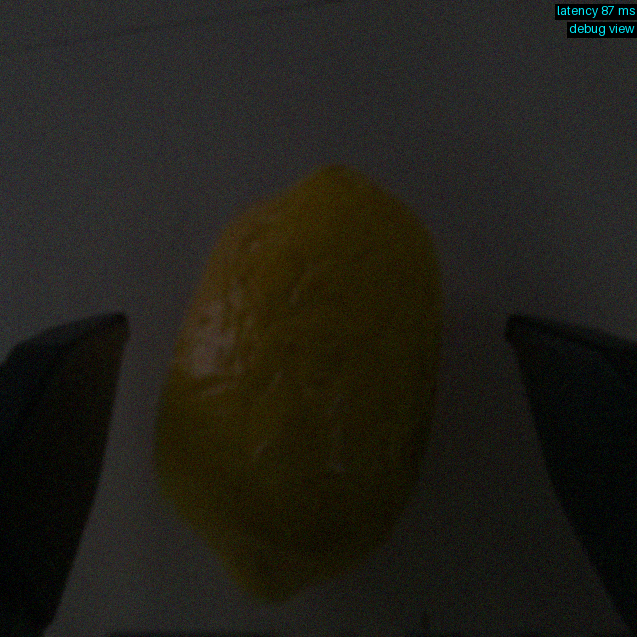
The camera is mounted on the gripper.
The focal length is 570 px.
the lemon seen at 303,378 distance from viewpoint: 8.3 cm
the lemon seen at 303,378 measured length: 7.3 cm
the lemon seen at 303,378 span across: 4.3 cm
